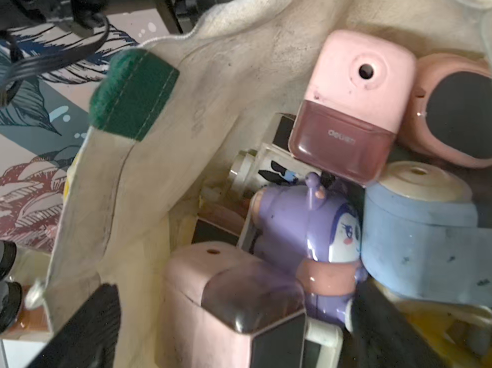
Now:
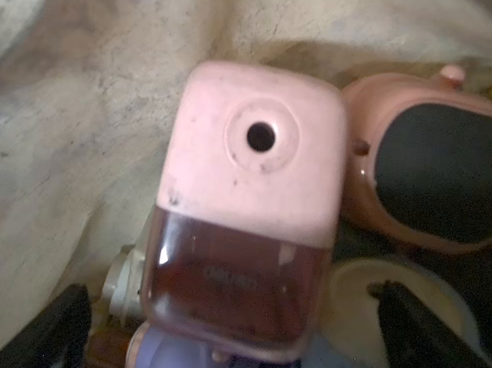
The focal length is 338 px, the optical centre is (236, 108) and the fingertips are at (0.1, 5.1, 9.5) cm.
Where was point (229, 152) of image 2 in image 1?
[348, 76]
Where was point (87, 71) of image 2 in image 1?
[276, 27]
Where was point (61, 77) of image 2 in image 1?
[266, 28]
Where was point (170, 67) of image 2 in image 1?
[313, 30]
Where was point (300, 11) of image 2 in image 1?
[393, 6]
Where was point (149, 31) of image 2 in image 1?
[313, 9]
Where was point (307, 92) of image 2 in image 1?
[394, 51]
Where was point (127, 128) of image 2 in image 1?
[276, 65]
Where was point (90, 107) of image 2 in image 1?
[267, 47]
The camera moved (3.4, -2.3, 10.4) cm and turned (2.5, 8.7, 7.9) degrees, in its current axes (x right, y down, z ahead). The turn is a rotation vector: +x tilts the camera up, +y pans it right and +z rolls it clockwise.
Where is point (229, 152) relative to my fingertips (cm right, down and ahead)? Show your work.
In image 1: (348, 76)
Lens distortion: small, but non-square pixels can throw off triangulation
Depth by eye ≈ 9.2 cm
Right of the camera = (x - centre x) · depth / focal length = (229 - 236) · 9.2 / 338 = -0.2 cm
Down from the camera = (y - centre y) · depth / focal length = (152 - 108) · 9.2 / 338 = 1.2 cm
From the fingertips = (right, down, depth) - fingertips = (-0.2, 1.2, 9.2) - (0.1, 5.1, 9.5) = (-0.3, -3.9, -0.3) cm
Between the fingers? no
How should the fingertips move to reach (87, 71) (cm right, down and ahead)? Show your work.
In image 1: (276, 27)
Lens distortion: small
With the camera's turn undone = (276, 27) rotated by (-2.5, -8.7, -7.9) degrees = (214, 42)
Parallax in x = 214 - 87 = 127 px
Pixels from centre = 214 - 236 = -22 px
Depth = (focal length · move right - pixels from centre · move ahead) / parallax = (338 · 3.4 - (-22) · 10.4) / 127 = (1149.2 - (-228.8)) / 127 = 1378 / 127 = 10.9 cm
Right of the camera = (x - centre x) · depth / focal length = (87 - 236) · 10.9 / 338 = -4.8 cm
Down from the camera = (y - centre y) · depth / focal length = (71 - 108) · 10.9 / 338 = -1.2 cm
From the fingertips = (right, down, depth) - fingertips = (-4.8, -1.2, 10.9) - (0.1, 5.1, 9.5) = (-4.9, -6.3, 1.4) cm
Between the fingers? no
